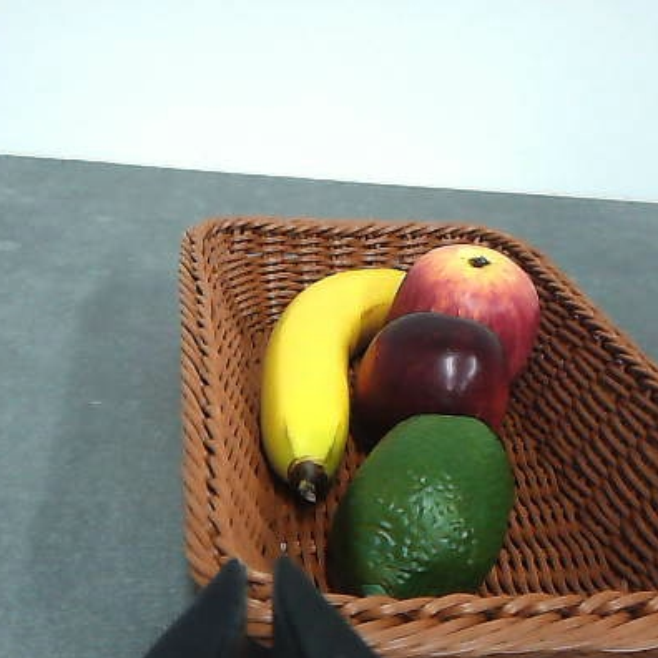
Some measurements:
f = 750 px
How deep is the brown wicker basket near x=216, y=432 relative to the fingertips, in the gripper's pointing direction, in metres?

About 0.120 metres, forward only.

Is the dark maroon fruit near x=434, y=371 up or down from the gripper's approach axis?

Go down.

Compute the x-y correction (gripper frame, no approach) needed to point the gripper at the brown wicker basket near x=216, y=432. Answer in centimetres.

You'd move 1.5 centimetres left and 2.5 centimetres down.

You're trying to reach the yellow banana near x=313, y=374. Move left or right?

Right for the yellow banana near x=313, y=374.

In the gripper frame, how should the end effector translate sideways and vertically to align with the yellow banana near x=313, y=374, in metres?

You'd move 0.021 metres right and 0.028 metres down.

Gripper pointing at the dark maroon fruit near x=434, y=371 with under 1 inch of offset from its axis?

No.

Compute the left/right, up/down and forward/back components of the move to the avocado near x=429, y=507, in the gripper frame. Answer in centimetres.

You'd move 5.1 centimetres right, 4.1 centimetres down and 9.9 centimetres forward.

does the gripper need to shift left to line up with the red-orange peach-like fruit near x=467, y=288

No.

